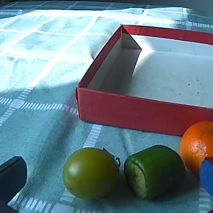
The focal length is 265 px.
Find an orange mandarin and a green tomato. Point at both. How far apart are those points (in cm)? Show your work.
Orange mandarin: at (209, 146), depth ≈ 16.8 cm
Green tomato: at (91, 177), depth ≈ 15.0 cm
Offset in the image plane ≈ 7.9 cm
Depth offset = 16.8 − 15.0 = 1.8 cm
Total distance = √(offset in the image plane² + depth offset²) = √(7.9² + 1.8²) = 8.1 cm
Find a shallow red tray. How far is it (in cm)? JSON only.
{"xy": [209, 116], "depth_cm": 19.7}
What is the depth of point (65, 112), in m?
0.241
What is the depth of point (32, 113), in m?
0.239
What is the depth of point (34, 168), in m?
0.181
